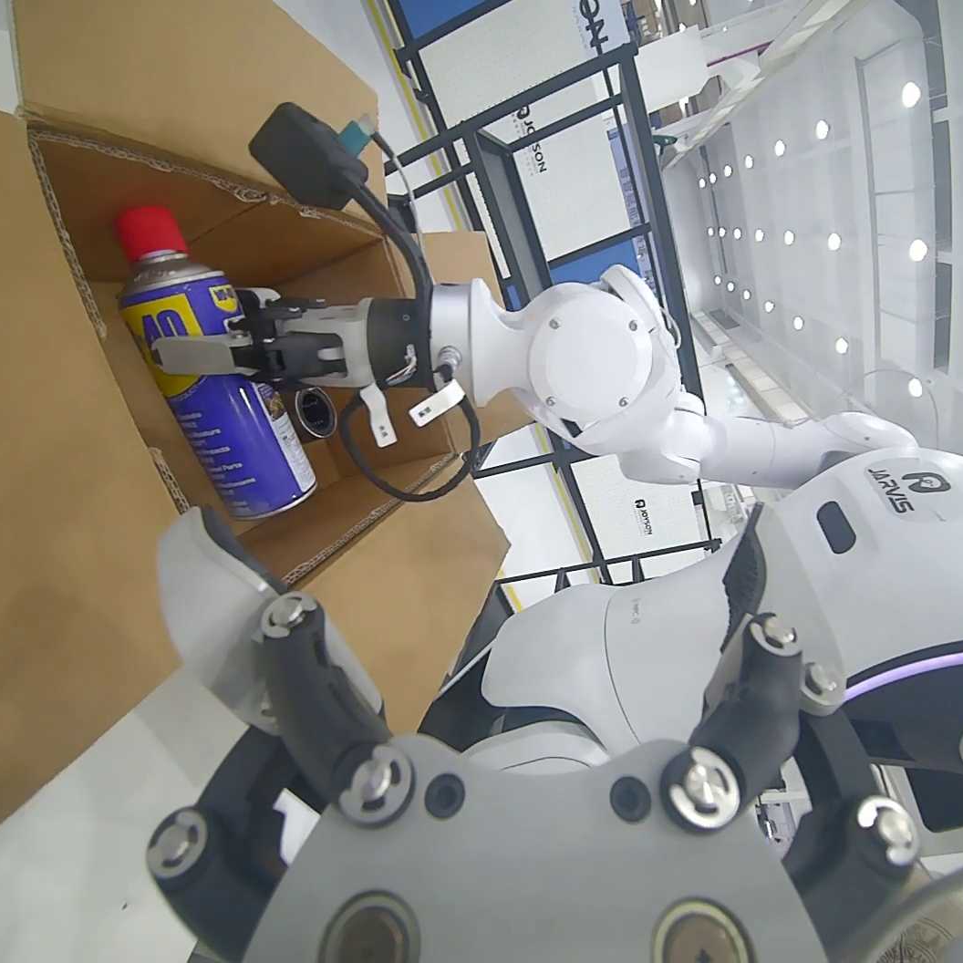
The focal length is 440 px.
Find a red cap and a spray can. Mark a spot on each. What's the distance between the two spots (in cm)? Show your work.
Red cap: pixel (145, 229), depth ≈ 22.4 cm
Spray can: pixel (238, 426), depth ≈ 26.9 cm
Offset in the image plane ≈ 10.8 cm
Depth offset = 26.9 - 22.4 = 4.5 cm
Straight-line distance = √(offset in the image plane² + depth offset²) = √(10.8² + 4.5²) = 11.7 cm
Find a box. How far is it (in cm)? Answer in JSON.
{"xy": [88, 470], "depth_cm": 14.8}
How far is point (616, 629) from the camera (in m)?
0.51
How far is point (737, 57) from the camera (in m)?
3.93
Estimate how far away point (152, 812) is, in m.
0.27
